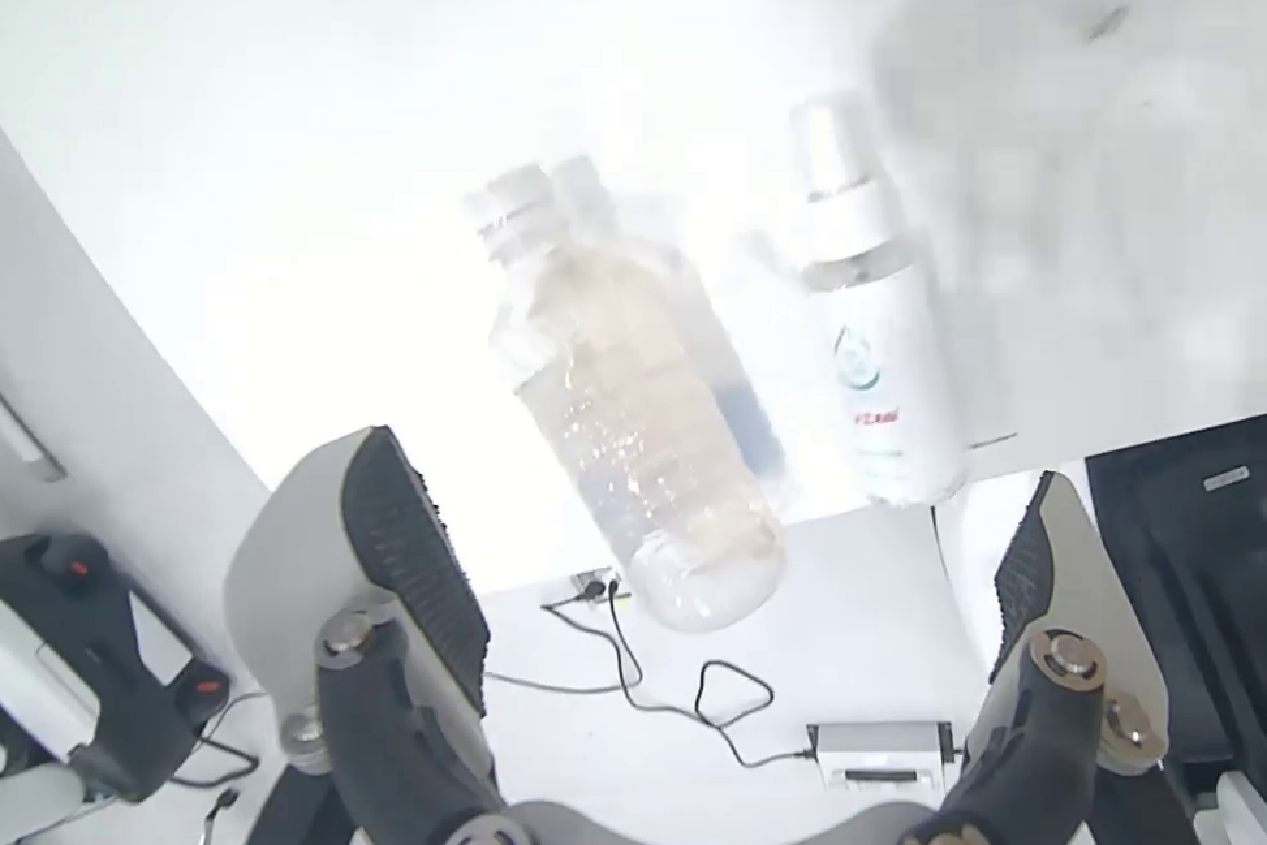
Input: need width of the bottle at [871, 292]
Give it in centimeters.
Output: 3.7 centimeters
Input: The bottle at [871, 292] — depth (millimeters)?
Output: 194 millimeters
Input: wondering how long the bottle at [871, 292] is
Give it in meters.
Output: 0.139 meters
